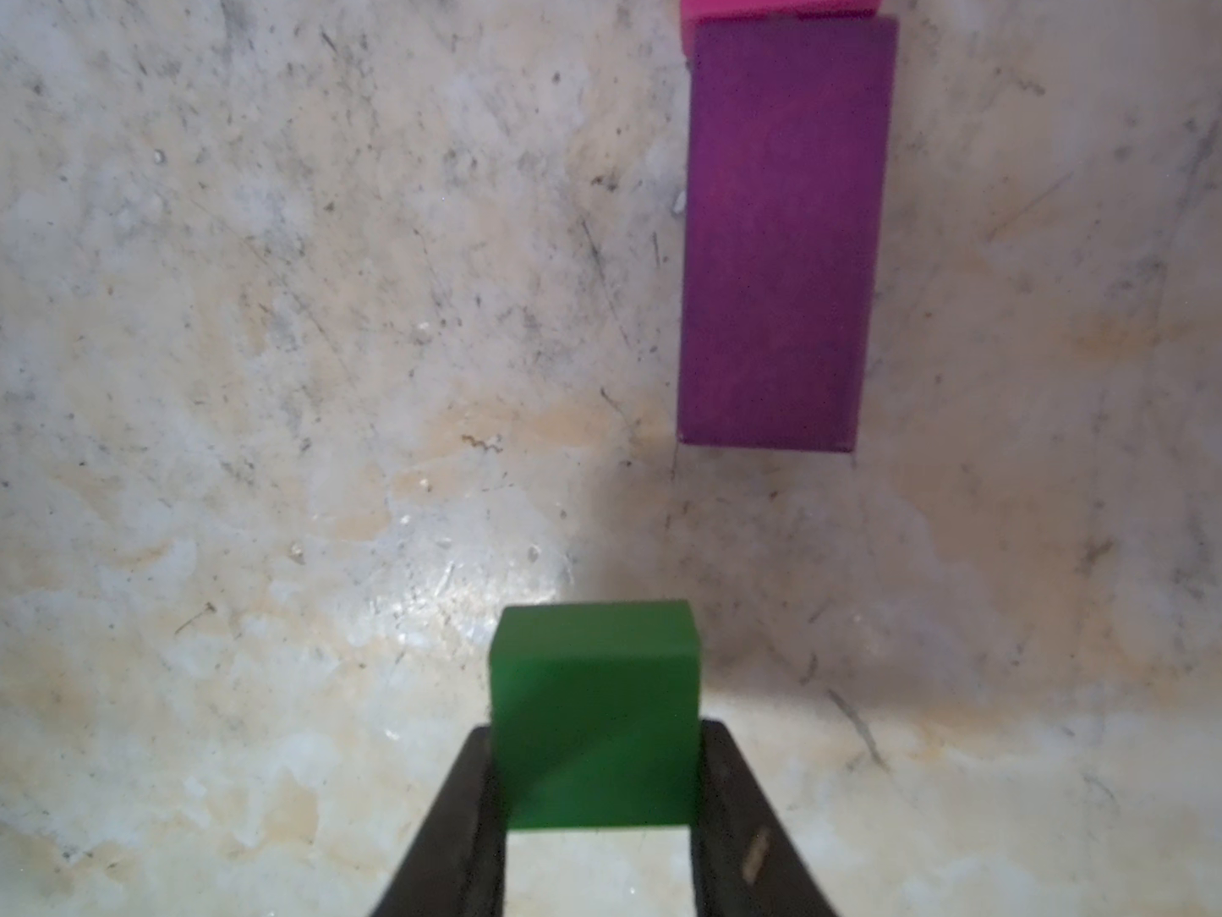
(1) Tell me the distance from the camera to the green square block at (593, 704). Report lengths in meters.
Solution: About 0.084m
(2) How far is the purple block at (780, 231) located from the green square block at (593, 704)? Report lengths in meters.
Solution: About 0.073m
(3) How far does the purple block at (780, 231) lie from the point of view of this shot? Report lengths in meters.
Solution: About 0.089m
